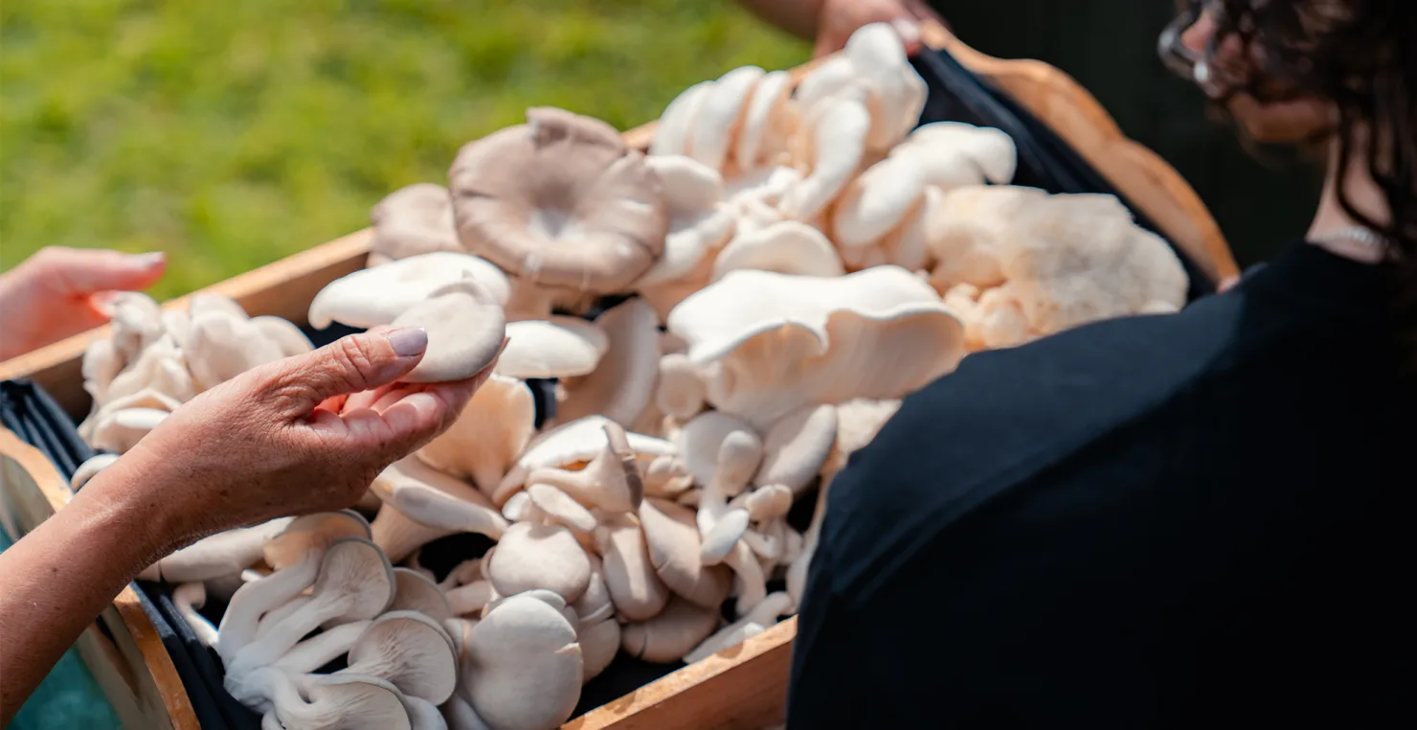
How wide must the gripper open to fit around the mushroom cap @ column 558, row 201 (centimetres)? 11.0
depth of the mushroom cap @ column 558, row 201
(Unit: centimetres) 90.1
